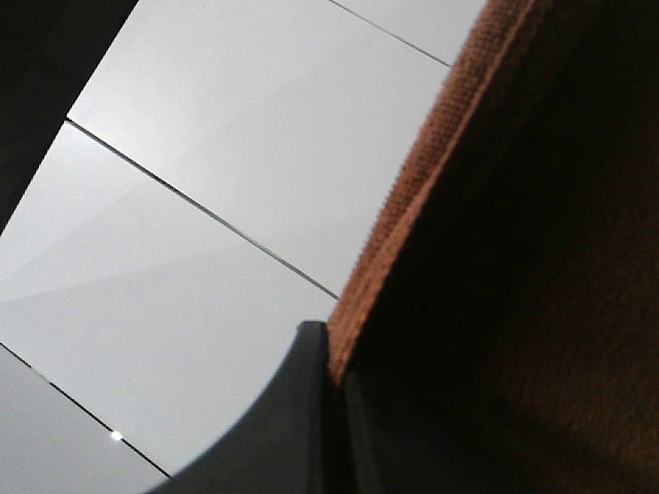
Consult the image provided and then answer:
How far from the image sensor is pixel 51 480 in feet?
3.03

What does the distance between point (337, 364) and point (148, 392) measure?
0.89 metres

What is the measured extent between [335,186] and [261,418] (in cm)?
76.9

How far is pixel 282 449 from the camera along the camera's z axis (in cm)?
6.9

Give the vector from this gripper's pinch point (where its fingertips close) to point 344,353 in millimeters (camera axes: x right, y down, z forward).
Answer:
(3, -7, -24)

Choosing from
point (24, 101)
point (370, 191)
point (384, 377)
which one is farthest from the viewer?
point (24, 101)

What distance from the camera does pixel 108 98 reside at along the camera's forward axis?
2.999 feet

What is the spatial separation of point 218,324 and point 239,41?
48.7 cm

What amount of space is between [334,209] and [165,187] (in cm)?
30.2

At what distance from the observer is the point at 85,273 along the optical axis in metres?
0.91

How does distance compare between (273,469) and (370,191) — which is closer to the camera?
(273,469)

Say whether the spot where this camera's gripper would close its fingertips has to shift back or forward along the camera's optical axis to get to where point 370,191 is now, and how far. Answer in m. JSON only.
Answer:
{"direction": "forward", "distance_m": 0.712}

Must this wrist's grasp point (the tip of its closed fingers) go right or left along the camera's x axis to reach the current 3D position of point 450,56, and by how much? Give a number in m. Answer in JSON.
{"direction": "right", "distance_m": 0.198}

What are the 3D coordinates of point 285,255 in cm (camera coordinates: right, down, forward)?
(-7.0, 5.3, 85.3)

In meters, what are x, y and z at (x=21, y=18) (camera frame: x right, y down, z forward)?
(-1.567, -1.057, 2.619)

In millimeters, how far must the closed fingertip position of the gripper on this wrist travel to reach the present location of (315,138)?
751

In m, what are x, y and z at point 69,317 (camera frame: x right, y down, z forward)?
(-0.463, 0.167, 0.920)

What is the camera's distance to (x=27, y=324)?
936 mm

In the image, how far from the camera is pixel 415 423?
0.249 ft

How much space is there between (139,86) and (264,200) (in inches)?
12.03

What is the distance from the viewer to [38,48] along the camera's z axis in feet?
8.54

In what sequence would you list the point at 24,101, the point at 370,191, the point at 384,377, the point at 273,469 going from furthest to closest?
the point at 24,101 > the point at 370,191 > the point at 384,377 > the point at 273,469

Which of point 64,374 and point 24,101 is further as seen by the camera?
point 24,101

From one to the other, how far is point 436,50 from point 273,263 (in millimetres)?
440

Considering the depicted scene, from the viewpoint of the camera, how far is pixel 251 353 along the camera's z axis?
0.86m

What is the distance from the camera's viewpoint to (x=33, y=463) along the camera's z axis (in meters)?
0.93

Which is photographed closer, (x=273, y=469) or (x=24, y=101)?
(x=273, y=469)
